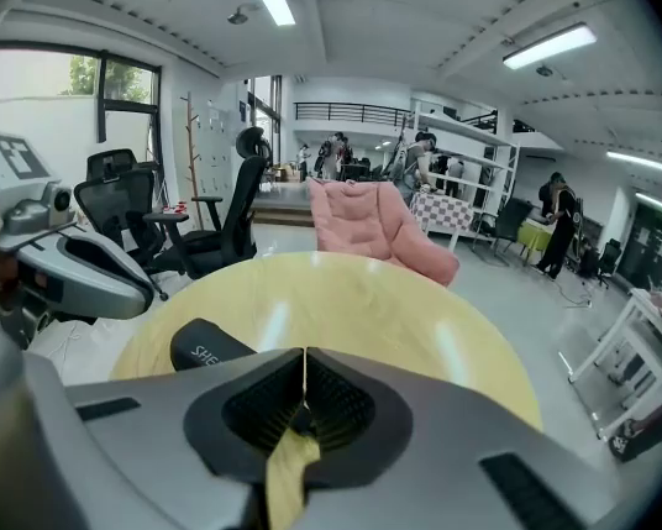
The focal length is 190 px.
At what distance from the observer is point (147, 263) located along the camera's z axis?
102.8 centimetres

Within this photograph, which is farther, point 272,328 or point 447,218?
point 447,218

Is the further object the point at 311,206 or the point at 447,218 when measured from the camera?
the point at 447,218

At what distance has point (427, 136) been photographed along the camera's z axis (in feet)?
6.349

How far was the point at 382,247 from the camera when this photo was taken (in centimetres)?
112.8

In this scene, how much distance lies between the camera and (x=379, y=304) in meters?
0.326

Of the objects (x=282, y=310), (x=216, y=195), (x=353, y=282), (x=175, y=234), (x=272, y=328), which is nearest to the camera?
(x=272, y=328)

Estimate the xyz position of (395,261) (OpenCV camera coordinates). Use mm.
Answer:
(386, -21, 1087)

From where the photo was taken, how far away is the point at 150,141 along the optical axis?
1575 mm

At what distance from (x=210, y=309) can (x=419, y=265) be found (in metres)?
0.963

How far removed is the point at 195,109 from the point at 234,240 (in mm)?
2309

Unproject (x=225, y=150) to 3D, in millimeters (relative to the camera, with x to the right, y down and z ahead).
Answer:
(-1700, -1902, 2435)

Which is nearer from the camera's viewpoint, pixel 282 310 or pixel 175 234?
pixel 282 310

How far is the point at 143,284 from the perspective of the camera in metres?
0.113

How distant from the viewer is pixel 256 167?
823mm

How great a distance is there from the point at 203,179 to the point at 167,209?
2.162 feet

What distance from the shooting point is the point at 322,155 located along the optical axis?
13.458 feet

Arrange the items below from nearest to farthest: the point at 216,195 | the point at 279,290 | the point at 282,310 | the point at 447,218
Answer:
the point at 282,310 → the point at 279,290 → the point at 447,218 → the point at 216,195

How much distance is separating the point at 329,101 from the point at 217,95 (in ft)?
10.398

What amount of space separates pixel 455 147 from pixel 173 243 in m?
4.315

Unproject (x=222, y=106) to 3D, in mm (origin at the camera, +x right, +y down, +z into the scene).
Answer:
(-1664, -2549, 2082)

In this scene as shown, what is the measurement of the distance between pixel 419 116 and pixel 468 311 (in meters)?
3.119

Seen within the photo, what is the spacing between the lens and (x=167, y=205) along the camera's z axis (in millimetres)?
2069
